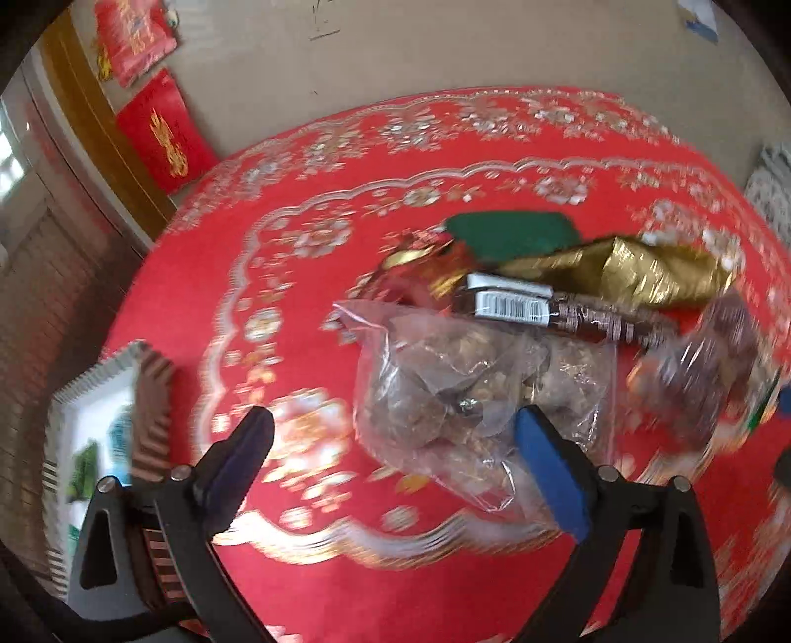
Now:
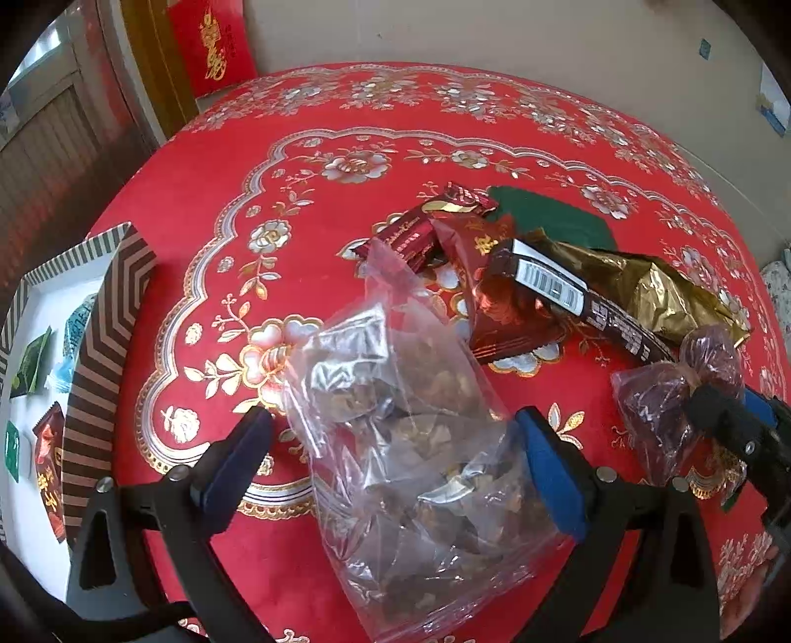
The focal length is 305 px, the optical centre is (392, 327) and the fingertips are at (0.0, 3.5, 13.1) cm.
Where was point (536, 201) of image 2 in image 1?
[490, 219]
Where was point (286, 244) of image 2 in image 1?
[280, 329]
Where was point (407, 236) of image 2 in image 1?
[376, 296]
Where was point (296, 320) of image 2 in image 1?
[302, 394]
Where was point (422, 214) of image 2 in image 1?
[384, 272]
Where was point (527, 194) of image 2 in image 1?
[481, 215]
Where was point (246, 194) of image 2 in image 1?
[234, 289]
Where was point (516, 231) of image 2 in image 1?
[473, 260]
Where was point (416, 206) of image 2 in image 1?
[379, 263]
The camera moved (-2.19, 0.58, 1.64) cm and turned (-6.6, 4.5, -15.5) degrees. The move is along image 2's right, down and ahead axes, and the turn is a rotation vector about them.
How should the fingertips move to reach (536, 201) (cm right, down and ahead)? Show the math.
In image 1: (490, 219)
Lens distortion: too large to triangulate
Depth ≈ 17.0 cm
Right of the camera ≈ 9.4 cm
Down from the camera ≈ -8.2 cm
From the fingertips = (right, down, depth) − fingertips = (9.4, -8.2, 17.0) − (0.0, 3.5, 13.1) = (9.4, -11.7, 3.9) cm
Is that point where the fingertips would close? no
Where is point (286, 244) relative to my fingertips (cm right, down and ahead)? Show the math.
In image 1: (280, 329)
Lens distortion: small
Corrected for the turn = (280, 329) rotated by (6.6, -4.5, 15.5) degrees = (259, 259)
Shift in x = 259 − 286 = -27 px
Pixels from centre = 259 − 392 = -133 px
Depth = (focal length × move right − pixels from centre × move ahead) / shift = (305 × (-2.19) − (-133) × 1.64) / (-27) = (-667.95 − (-218.12)) / (-27) = -449.83 / (-27) = 16.7 cm
Right of the camera ≈ -6.2 cm
Down from the camera ≈ -4.9 cm
From the fingertips = (right, down, depth) − fingertips = (-6.2, -4.9, 16.7) − (0.0, 3.5, 13.1) = (-6.2, -8.4, 3.6) cm
Is that point where the fingertips would close? no
